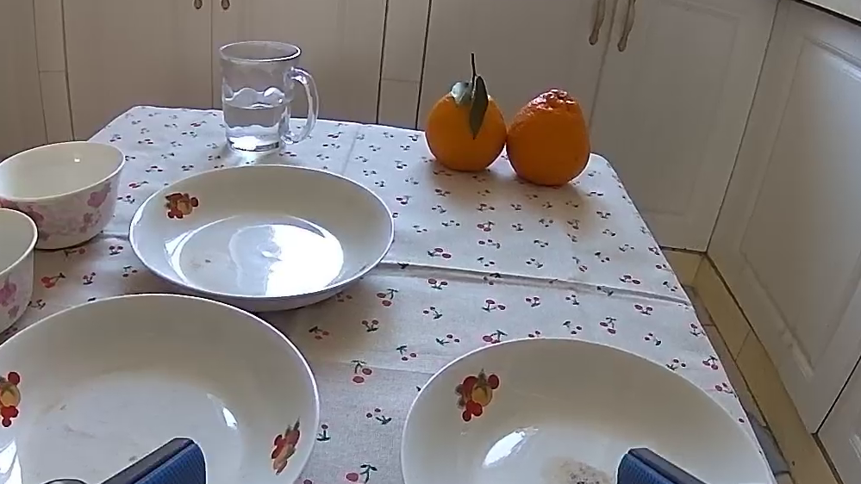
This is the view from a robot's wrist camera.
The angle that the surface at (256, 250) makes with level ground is 2°.
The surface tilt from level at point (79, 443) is 1°.
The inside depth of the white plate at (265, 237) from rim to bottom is 2.7 cm.
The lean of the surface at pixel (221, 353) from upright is 45°.
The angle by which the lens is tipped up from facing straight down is 61°.
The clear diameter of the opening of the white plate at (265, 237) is 16.2 cm.
